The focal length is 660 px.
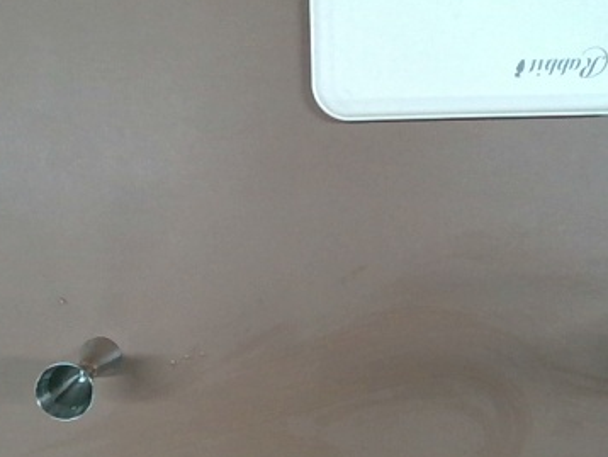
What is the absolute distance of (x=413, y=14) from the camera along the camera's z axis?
620 mm

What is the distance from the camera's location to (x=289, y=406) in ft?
2.081

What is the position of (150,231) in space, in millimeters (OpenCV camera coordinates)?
(-146, 4, 621)

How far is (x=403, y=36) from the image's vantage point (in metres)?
0.620

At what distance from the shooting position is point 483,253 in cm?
63.6

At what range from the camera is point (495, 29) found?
24.56 inches

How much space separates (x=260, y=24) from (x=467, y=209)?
25.9cm

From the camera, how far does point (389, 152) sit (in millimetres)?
627

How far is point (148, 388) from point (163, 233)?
0.497 ft

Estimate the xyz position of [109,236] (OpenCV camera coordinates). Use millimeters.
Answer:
(-185, 8, 619)

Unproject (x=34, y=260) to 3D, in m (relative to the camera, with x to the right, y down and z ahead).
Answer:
(-0.257, 0.031, 0.617)

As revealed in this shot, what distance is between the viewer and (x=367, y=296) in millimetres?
633

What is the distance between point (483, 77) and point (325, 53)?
0.148m

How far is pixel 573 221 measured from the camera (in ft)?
2.094

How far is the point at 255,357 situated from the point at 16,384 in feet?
0.773

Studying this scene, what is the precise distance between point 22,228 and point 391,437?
410 mm

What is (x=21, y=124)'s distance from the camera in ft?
2.005

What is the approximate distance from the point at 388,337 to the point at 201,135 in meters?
0.262
